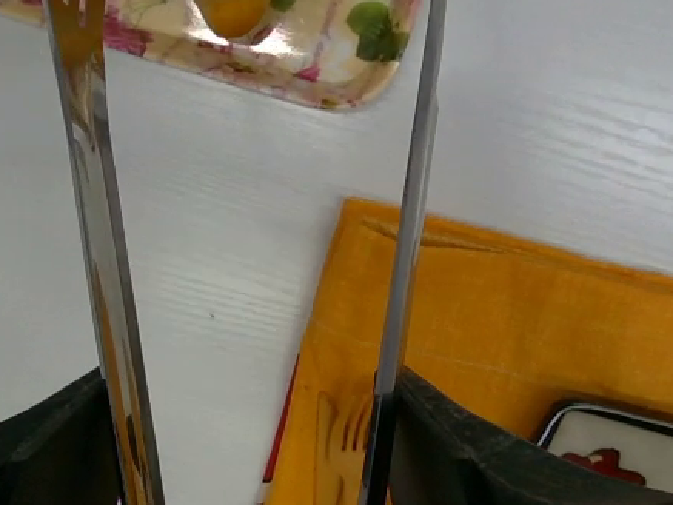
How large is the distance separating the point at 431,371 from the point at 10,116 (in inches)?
8.02

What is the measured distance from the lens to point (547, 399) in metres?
0.241

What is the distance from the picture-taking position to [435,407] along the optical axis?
0.105 metres

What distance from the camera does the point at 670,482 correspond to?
24.0 cm

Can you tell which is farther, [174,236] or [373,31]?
[174,236]

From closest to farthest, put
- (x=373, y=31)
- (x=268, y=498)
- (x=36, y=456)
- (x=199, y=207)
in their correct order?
(x=36, y=456)
(x=373, y=31)
(x=199, y=207)
(x=268, y=498)

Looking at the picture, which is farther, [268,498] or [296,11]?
[268,498]

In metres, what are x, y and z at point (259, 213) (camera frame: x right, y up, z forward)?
(-0.031, 0.016, 0.244)

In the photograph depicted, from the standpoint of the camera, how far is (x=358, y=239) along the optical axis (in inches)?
9.06

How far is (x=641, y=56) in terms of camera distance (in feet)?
0.727

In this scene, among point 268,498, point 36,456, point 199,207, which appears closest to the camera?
point 36,456

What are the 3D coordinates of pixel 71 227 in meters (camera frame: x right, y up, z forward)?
(-0.114, 0.011, 0.252)

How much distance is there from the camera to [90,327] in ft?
0.861

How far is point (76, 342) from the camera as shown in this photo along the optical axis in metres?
0.265

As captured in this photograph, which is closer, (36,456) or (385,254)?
(36,456)

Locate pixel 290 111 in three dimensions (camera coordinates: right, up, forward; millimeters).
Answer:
(-18, 54, 235)

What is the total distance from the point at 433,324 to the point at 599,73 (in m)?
0.106

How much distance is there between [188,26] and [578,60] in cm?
14.1

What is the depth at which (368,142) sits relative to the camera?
235 millimetres

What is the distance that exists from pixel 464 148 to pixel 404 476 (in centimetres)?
14.9

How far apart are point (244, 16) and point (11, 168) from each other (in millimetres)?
122

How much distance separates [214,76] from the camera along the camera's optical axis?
0.218 m
